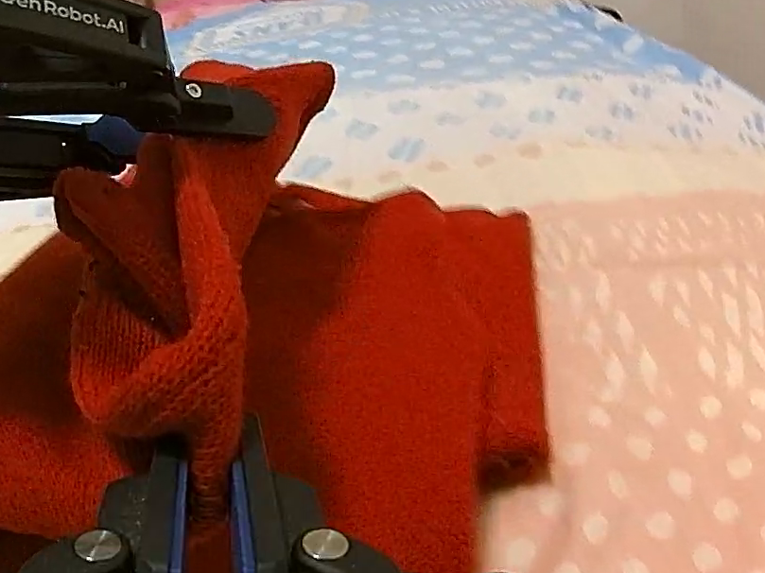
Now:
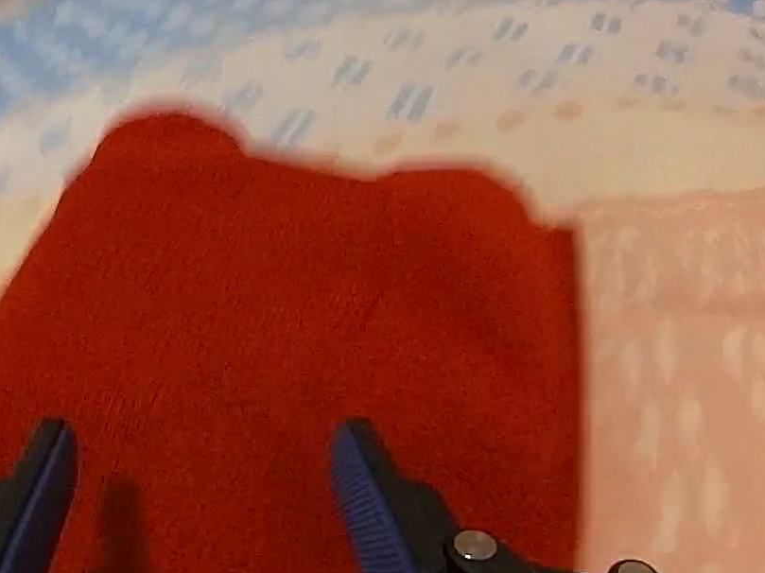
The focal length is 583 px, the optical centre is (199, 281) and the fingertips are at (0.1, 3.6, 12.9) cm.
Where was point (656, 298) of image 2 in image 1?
[593, 260]
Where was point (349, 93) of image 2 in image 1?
[357, 144]
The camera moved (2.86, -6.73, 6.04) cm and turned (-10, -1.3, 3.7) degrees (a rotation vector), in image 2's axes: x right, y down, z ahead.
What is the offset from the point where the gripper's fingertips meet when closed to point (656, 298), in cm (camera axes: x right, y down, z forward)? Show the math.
In image 1: (593, 260)
Lens distortion: too large to triangulate
Depth ~ 15.9 cm
Right of the camera ~ 16.2 cm
Down from the camera ~ 0.6 cm
Offset = (right, down, depth) - fingertips = (16.2, 0.6, 15.9) - (0.1, 3.6, 12.9) = (16.1, -3.0, 3.0) cm
Between the fingers? no
